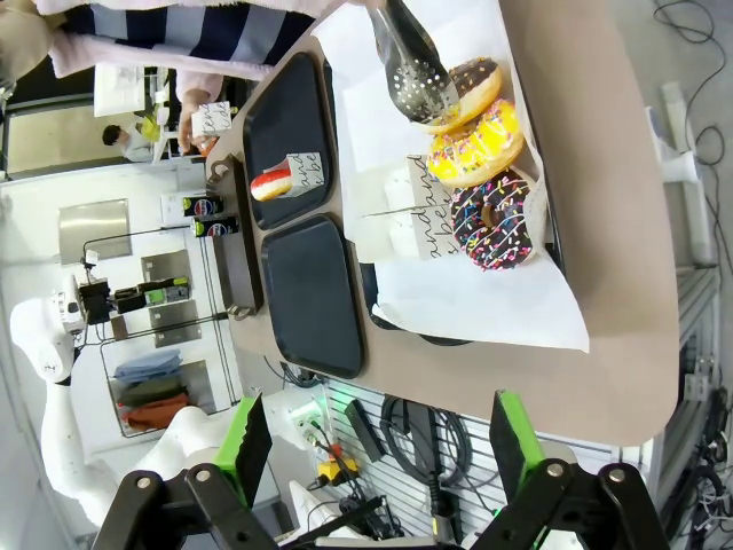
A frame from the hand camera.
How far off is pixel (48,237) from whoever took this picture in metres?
3.21 meters
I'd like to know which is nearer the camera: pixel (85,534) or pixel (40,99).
Pixel (40,99)
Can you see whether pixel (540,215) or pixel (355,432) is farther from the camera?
Pixel (355,432)
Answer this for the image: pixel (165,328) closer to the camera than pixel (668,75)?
No
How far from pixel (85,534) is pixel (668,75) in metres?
5.78 meters
